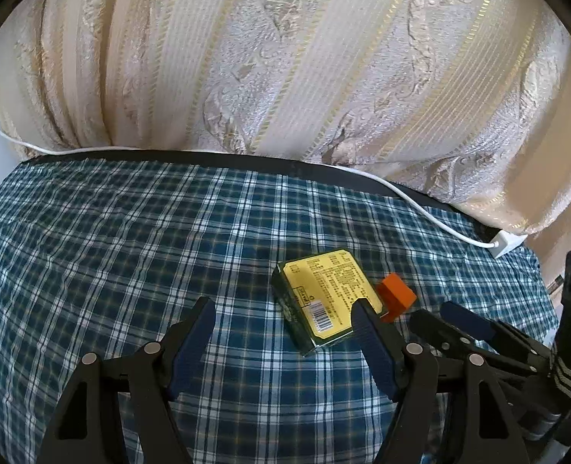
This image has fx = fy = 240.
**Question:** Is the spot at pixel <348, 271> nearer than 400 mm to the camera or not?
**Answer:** Yes.

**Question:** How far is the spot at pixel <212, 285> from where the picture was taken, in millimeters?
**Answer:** About 178 mm.

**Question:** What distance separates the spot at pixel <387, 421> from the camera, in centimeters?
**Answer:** About 12 cm.

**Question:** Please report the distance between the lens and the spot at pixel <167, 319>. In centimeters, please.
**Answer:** About 15 cm.

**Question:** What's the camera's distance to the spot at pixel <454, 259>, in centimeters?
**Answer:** About 26 cm.

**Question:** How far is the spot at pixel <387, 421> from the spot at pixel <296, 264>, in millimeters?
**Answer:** About 144 mm.

